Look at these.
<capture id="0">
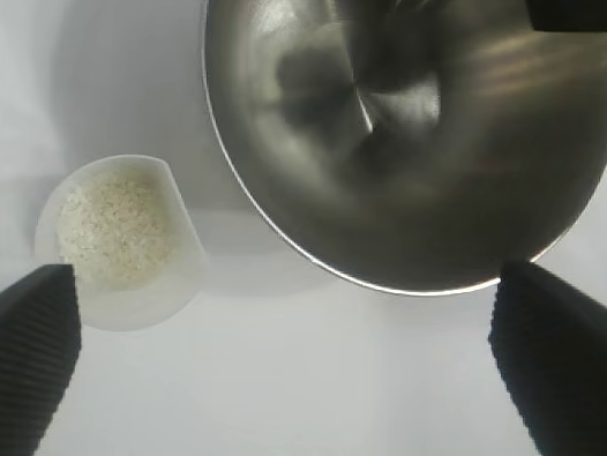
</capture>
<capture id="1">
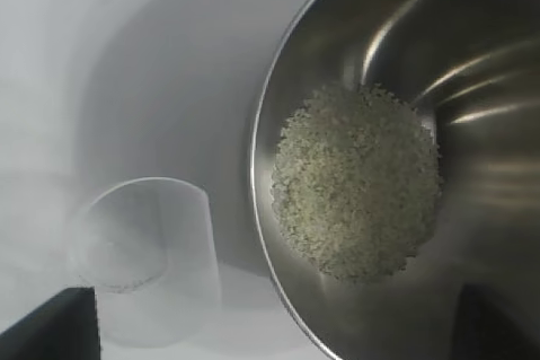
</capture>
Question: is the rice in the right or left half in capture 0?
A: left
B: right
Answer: A: left

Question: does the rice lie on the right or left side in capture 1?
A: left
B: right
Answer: B: right

